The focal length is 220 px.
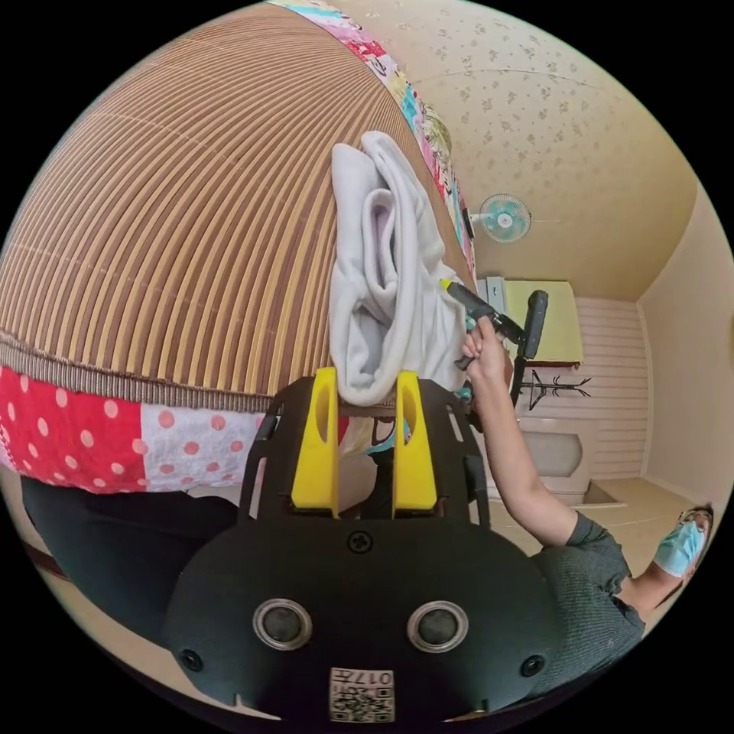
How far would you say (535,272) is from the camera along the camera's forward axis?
1.941 meters

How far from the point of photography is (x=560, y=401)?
203.2 cm

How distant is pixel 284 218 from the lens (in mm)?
138

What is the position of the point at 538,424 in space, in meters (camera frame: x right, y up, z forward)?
(2.089, -0.617, 2.151)

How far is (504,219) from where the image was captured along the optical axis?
1124mm

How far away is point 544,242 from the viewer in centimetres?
148.6

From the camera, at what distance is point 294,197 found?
0.142 meters

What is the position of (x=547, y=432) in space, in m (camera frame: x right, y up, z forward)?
(2.208, -0.713, 2.084)

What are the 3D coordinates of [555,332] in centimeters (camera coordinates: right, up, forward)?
(212.7, 48.6, 190.3)

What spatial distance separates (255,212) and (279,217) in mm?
21

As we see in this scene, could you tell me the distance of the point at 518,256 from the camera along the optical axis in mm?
1807

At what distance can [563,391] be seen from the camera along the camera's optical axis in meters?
2.023

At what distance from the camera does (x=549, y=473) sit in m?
1.978
